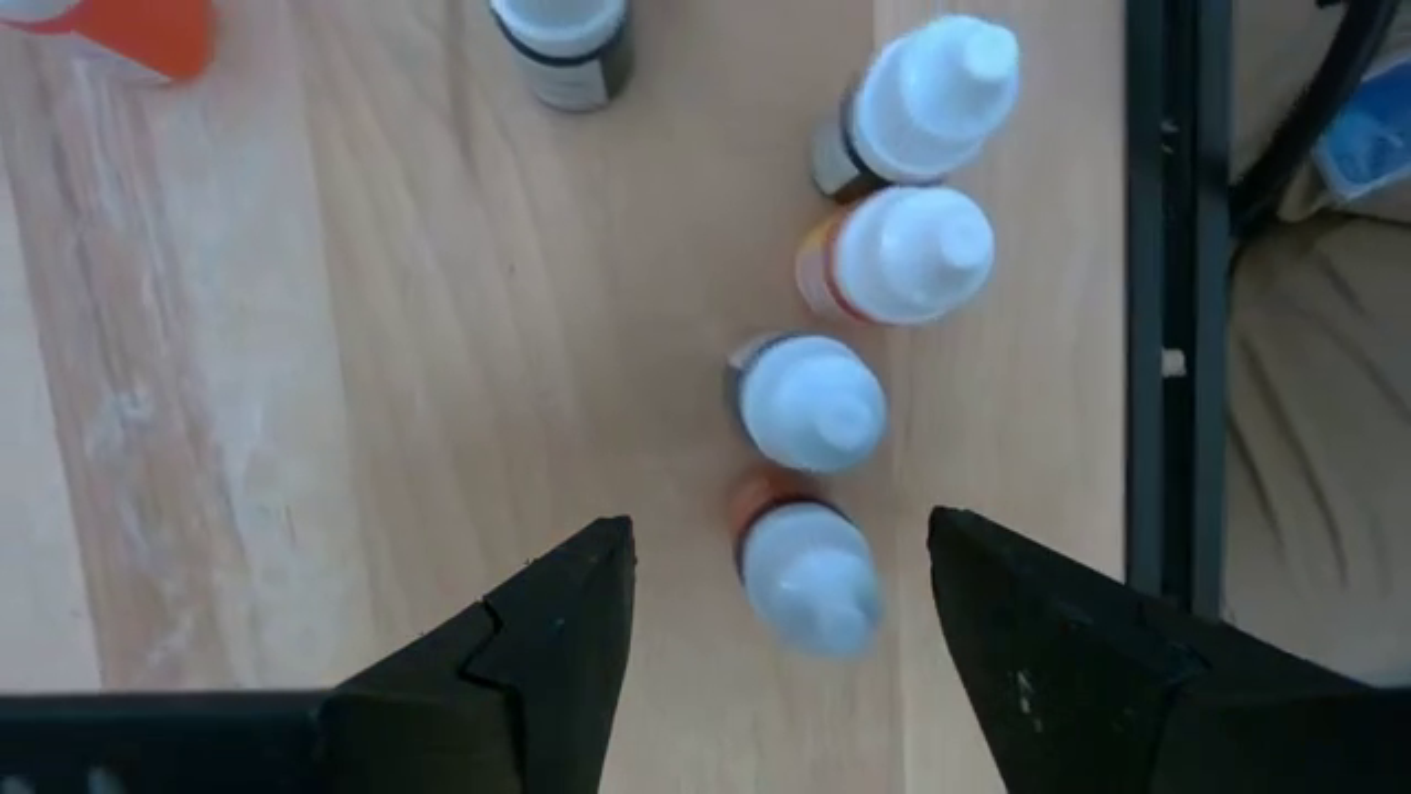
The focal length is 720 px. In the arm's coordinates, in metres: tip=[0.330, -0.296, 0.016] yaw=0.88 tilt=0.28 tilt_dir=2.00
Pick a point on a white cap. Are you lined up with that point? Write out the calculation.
White cap: at (810, 389)
Going straight down, the gripper lands at: (777, 531)
Gap right in the image ≈ -0.001 m
Gap up in the image ≈ 0.024 m
Image right, in the arm's axes = (cos(yaw), sin(yaw)) = (cos(0.88), sin(0.88)) = (0.637, 0.771)
Image up, in the arm's axes = (-sin(yaw), cos(yaw)) = (-0.771, 0.637)
Move = gap right × image right + gap up × image up = -0.001 × (0.637, 0.771) + 0.024 × (-0.771, 0.637) = (-0.019, 0.015) m
Goal = tip + move = (0.330, -0.296) + (-0.019, 0.015) = (0.311, -0.281) m
Length of the move = √((-0.019)² + 0.015²) = 0.024 m
Lined up (within 0.02 m)? 0.024 ≥ 0.02, so no
